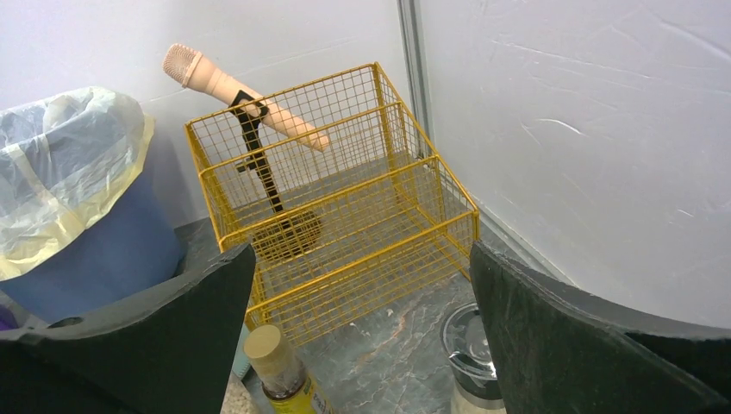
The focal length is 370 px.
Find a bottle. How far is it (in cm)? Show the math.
Location: (296, 397)
Opposite edges: (264, 391), (304, 364)
Size in pixels = sqrt((304 - 264)^2 + (391 - 364)^2) = 48 px
Real size ≈ 3.5 cm
Depth = focal length * real size / size in pixels = 370 * 3.5 / 48 = 27.0 cm
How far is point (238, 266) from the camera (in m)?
0.131
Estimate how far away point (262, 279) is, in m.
0.542
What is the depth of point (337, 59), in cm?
66.6
